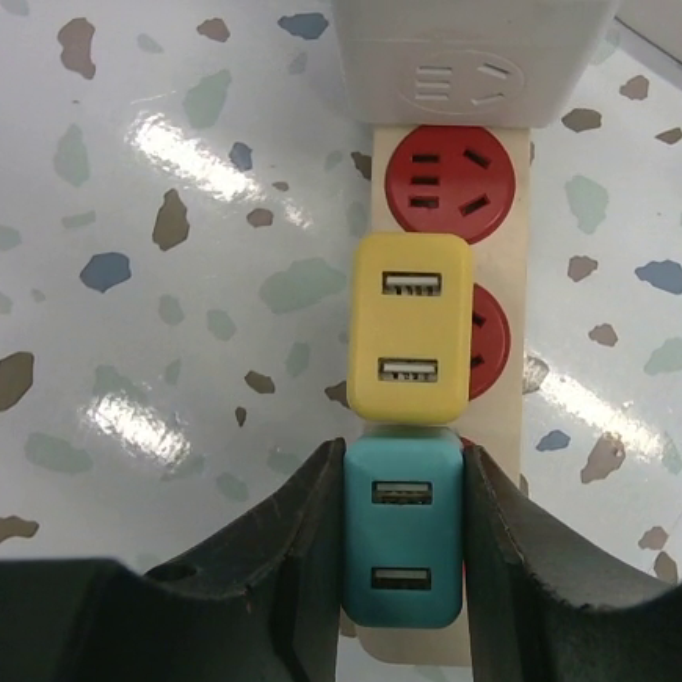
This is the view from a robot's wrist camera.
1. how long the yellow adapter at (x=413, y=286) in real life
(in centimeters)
about 3.8cm
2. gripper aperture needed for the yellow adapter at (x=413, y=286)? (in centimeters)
about 2.4cm
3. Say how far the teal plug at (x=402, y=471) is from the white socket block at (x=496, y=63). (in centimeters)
about 9.3cm
